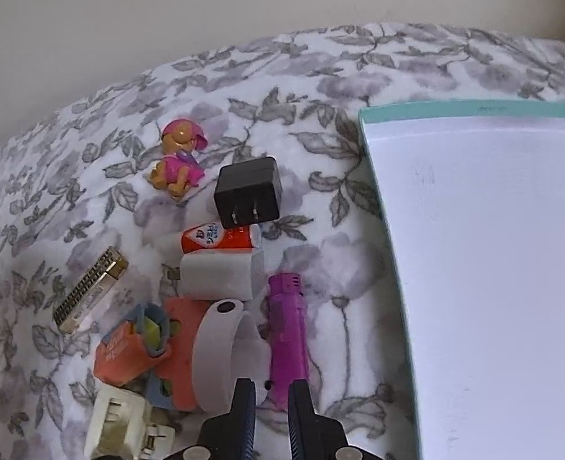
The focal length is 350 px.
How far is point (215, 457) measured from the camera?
0.221ft

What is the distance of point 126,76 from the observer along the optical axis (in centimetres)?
47.6

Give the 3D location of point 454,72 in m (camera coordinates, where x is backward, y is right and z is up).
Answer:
(-0.293, 0.170, 0.166)

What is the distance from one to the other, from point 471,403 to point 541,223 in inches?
5.18

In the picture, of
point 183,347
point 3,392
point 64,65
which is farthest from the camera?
point 64,65

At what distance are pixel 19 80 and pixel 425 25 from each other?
25.92 inches

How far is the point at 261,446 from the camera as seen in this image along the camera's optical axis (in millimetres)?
162

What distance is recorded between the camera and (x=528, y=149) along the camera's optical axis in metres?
0.22

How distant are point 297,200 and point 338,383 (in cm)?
12.9

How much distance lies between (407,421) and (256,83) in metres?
0.33

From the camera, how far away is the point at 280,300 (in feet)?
0.65

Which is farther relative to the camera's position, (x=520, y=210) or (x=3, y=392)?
(x=3, y=392)

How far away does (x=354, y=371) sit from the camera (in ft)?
0.57

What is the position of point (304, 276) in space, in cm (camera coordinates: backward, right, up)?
(-21.4, 1.4, -2.9)

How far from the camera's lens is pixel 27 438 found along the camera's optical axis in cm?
19.2

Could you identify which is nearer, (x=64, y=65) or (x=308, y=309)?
(x=308, y=309)

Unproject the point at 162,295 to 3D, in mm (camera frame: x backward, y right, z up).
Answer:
(-232, -86, -45)

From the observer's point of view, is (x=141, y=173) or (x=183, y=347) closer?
(x=183, y=347)

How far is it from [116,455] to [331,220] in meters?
0.20

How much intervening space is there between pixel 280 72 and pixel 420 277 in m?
0.26

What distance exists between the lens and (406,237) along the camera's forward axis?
20.7 centimetres

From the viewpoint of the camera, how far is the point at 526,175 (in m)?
0.21

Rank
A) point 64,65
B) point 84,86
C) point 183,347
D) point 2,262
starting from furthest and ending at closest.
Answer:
1. point 84,86
2. point 64,65
3. point 2,262
4. point 183,347
